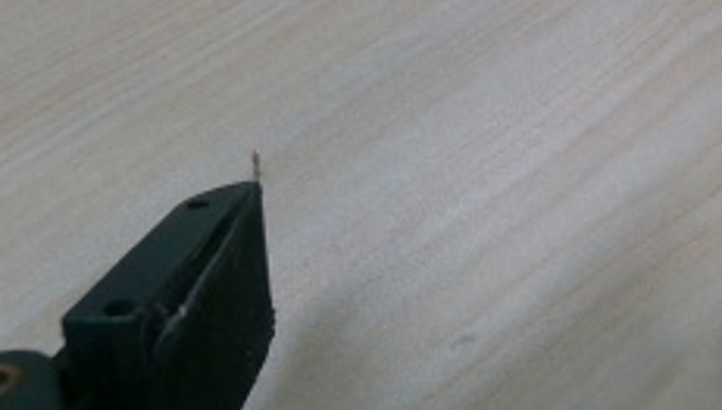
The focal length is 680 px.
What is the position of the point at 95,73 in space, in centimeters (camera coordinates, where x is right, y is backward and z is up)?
(-5.4, -14.7, 2.7)

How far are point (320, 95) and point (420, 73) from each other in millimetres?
21

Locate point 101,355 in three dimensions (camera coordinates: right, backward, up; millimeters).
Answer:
(-23, -66, -14)

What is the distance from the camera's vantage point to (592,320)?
0.12 m

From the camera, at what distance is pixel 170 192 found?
134 mm

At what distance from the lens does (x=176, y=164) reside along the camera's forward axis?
13.6cm

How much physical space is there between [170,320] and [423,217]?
0.214ft

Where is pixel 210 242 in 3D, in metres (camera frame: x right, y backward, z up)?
(-0.017, -0.081, -0.004)

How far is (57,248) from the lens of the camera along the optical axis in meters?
0.13

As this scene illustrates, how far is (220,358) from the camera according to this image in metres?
0.08

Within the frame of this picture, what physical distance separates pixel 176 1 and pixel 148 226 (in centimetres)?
5.4

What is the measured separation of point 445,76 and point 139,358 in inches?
3.63

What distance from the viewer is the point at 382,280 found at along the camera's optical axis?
0.403 ft

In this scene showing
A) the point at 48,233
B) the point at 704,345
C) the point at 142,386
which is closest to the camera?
the point at 142,386

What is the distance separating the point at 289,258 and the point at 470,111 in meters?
0.05

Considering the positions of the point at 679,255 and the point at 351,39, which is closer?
the point at 679,255

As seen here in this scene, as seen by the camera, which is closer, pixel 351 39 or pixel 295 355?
pixel 295 355

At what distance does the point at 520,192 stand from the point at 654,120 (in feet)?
0.11

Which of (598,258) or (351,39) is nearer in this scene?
(598,258)

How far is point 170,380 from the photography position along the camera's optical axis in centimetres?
6.8

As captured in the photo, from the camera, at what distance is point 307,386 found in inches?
4.59

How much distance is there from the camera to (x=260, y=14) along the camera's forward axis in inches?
5.90

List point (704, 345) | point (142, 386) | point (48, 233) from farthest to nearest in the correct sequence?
1. point (48, 233)
2. point (704, 345)
3. point (142, 386)
